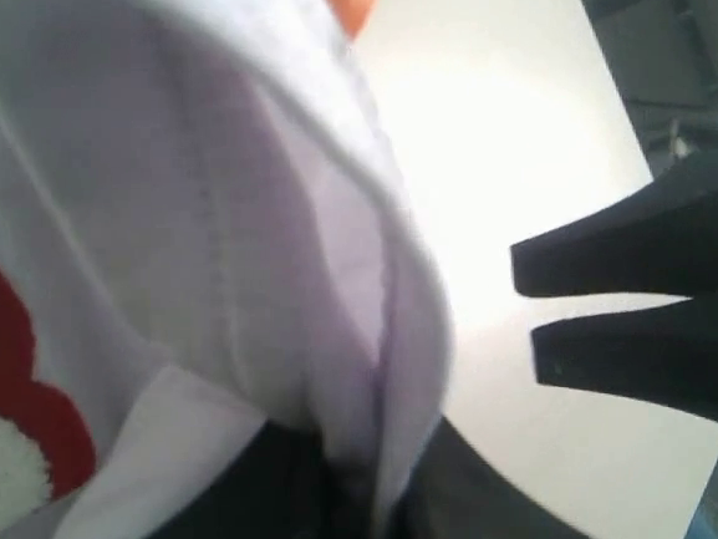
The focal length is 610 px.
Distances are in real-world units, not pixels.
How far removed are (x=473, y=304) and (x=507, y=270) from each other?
57 millimetres

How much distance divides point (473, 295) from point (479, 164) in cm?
11.0

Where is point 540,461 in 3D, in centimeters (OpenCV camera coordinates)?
(12.9, 13.6, 45.0)

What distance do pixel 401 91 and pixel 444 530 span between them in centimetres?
39.6

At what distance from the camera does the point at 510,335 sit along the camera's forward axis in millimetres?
460

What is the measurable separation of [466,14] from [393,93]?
0.151 m

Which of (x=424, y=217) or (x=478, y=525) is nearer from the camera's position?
(x=478, y=525)

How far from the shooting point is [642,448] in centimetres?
56.5

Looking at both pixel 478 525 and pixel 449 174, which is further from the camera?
pixel 449 174

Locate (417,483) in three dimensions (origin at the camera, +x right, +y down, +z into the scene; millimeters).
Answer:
(7, 26, 76)

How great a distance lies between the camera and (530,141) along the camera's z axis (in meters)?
0.547

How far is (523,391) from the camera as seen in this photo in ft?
1.491

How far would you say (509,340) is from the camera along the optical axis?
0.457 meters

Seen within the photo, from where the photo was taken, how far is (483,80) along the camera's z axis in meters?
0.513

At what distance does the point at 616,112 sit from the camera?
0.705 meters

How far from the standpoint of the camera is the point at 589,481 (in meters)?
0.490

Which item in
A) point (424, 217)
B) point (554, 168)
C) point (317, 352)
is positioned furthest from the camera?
point (554, 168)

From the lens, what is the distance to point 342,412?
9.1 cm

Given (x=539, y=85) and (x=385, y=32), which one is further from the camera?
(x=539, y=85)

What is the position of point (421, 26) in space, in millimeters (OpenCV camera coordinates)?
(48, -187, 466)

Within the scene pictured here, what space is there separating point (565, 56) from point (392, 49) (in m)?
0.292

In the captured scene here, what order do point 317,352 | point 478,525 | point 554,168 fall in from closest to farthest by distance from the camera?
point 478,525, point 317,352, point 554,168
